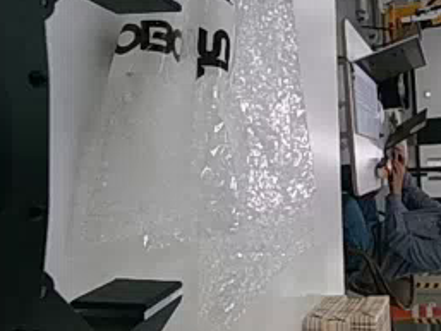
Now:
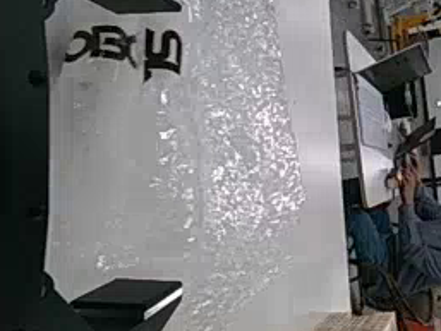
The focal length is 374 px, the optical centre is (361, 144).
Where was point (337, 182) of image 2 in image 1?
[337, 170]
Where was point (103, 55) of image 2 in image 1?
[150, 48]
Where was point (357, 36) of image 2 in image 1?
[353, 24]
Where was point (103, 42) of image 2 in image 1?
[152, 35]
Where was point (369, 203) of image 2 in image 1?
[360, 191]
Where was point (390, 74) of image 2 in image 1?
[386, 65]
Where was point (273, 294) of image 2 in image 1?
[279, 275]
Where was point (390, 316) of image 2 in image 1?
[384, 299]
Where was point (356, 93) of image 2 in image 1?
[351, 82]
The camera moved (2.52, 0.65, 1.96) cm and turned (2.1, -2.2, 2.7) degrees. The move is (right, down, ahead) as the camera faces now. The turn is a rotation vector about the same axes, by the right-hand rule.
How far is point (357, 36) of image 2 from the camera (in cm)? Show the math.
Match in image 1: (353, 24)
Lens distortion: small
Corrected for the turn = (353, 24) rotated by (-2.1, 2.2, -2.7) degrees = (362, 39)
Disparity in x = 362 - 357 = 5 px, too small to triangulate
Depth ~ 422.8 cm
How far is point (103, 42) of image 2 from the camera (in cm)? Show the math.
Match in image 1: (152, 35)
Lens distortion: small
Corrected for the turn = (152, 35) rotated by (-2.1, 2.2, -2.7) degrees = (168, 61)
Disparity in x = 168 - 103 = 65 px
Pixels from centre = 168 - 361 = -193 px
Depth = (focal length * move right - pixels from centre * move ahead) / disparity = (374 * 2.52 - (-193) * 1.96) / 65 = (942.48 - (-378.28)) / 65 = 1320.76 / 65 = 20.3 cm
